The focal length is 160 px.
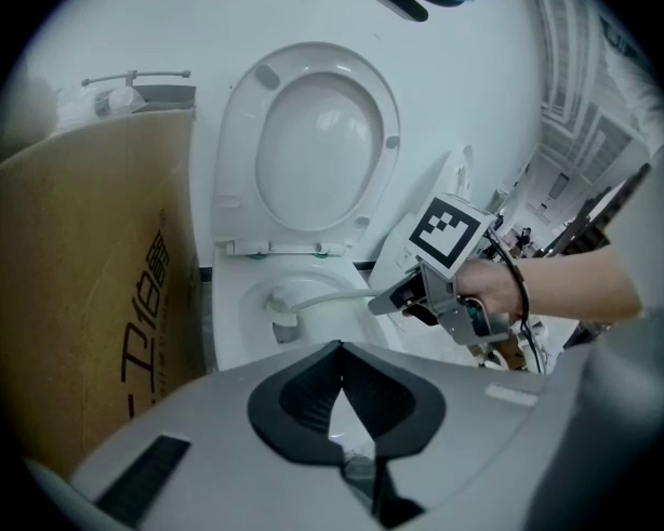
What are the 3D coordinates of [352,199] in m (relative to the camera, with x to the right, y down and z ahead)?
(0.047, -0.155, 0.363)

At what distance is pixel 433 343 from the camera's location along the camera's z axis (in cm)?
96.3

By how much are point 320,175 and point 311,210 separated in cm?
7.5

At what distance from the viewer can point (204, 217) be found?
1.536ft

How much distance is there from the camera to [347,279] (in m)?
0.436

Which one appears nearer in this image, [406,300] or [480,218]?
[480,218]

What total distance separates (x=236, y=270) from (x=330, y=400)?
1.010 feet

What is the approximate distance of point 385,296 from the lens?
0.217m

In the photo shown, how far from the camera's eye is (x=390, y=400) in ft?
0.190

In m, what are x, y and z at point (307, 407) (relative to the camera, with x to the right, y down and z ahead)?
(-0.012, 0.070, 0.066)

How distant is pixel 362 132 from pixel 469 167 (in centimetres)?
92.6

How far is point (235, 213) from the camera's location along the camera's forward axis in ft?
0.846

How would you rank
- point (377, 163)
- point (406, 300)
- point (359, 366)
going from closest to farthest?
1. point (359, 366)
2. point (406, 300)
3. point (377, 163)

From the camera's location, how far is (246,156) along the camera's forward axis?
0.206 m

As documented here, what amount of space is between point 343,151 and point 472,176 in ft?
3.344

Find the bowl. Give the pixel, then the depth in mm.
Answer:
(248,312), 346 mm

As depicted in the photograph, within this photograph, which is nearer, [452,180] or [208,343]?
[208,343]

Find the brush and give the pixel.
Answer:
[317, 303]

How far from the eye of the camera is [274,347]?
39.8 cm
